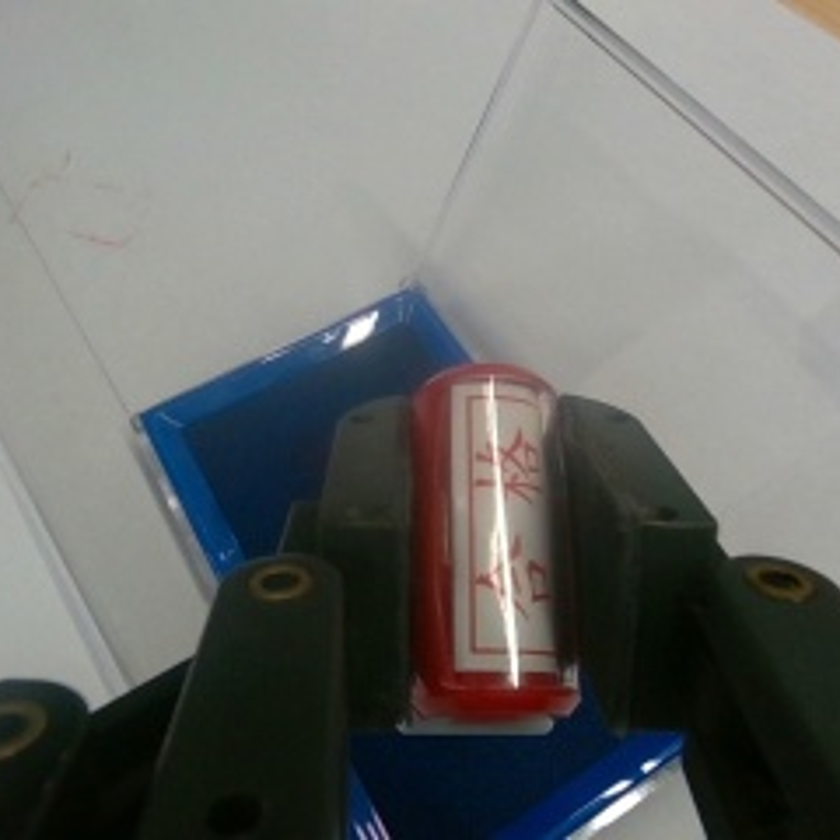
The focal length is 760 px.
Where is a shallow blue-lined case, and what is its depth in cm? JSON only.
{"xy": [239, 435], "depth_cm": 19.2}
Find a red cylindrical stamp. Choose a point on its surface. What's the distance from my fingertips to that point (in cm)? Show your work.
Where the fingertips would meet: pixel (475, 463), depth ≈ 11.2 cm
Red cylindrical stamp: pixel (491, 638), depth ≈ 8.1 cm
Forward = object depth - fingertip depth = 8.1 - 11.2 = -3.1 cm
Right of the fingertips ≈ -0.1 cm
Down from the fingertips ≈ 1.7 cm
Total distance = √(forward² + right² + down²) = √((-3.1)² + (-0.1)² + 1.7²) = 3.5 cm
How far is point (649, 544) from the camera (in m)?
0.072
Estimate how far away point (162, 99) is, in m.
0.278
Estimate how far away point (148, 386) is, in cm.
21.7
